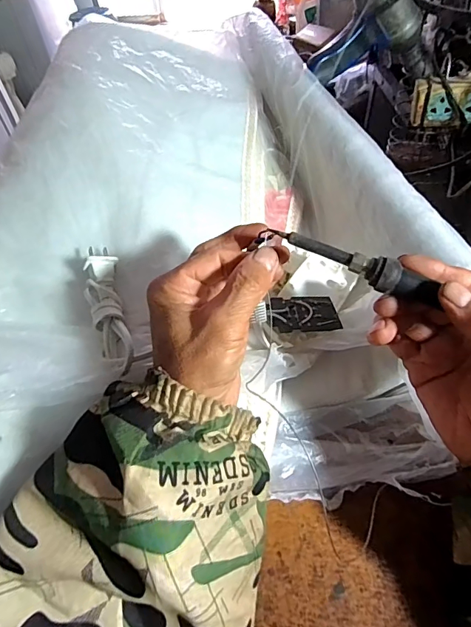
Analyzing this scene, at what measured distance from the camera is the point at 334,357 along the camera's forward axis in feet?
1.258

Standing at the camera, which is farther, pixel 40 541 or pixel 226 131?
pixel 226 131

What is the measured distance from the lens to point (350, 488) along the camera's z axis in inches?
13.78

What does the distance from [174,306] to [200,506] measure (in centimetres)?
11.3

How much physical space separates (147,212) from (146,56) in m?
0.260

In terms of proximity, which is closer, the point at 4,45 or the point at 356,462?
the point at 356,462

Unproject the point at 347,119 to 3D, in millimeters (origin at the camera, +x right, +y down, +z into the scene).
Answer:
(121, -210, 437)

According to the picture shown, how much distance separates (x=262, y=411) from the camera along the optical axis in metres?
0.360

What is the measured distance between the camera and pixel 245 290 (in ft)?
0.849

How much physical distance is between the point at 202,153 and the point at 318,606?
0.415 meters

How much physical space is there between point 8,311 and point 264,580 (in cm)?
28.0

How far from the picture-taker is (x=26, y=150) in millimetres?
414

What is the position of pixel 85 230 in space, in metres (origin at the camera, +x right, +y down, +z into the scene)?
(-0.135, -0.075, 0.378)

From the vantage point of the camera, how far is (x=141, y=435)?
9.43 inches

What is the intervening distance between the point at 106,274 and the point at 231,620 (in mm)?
244

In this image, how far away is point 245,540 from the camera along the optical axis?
0.868 feet

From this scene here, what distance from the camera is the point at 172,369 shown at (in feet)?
0.854

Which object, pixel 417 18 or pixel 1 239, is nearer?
pixel 1 239

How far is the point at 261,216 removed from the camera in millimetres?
460

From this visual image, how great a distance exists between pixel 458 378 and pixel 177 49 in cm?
52.2

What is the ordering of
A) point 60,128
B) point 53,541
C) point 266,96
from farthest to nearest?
1. point 266,96
2. point 60,128
3. point 53,541

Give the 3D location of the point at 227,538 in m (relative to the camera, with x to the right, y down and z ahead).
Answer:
(-0.005, 0.126, 0.257)

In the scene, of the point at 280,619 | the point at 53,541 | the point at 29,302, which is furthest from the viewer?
the point at 29,302
